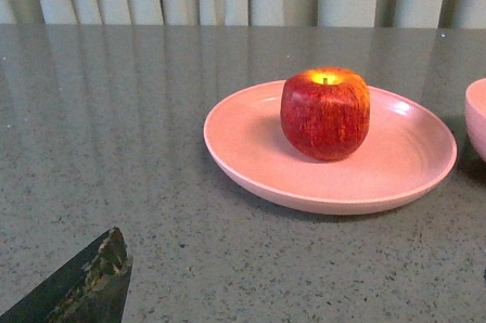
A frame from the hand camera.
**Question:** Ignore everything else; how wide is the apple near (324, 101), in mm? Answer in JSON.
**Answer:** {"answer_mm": 66}

